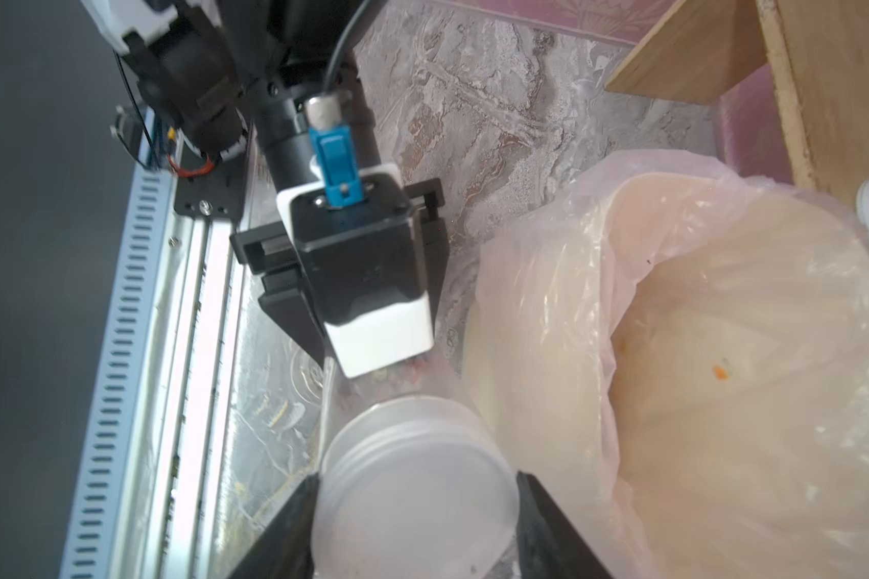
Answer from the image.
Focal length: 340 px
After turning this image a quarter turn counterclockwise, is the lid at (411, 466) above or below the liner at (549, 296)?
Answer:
Below.
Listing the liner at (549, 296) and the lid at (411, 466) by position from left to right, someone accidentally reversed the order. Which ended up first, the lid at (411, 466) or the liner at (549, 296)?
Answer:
The liner.
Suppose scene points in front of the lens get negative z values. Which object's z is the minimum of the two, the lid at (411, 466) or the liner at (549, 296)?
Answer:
The liner.
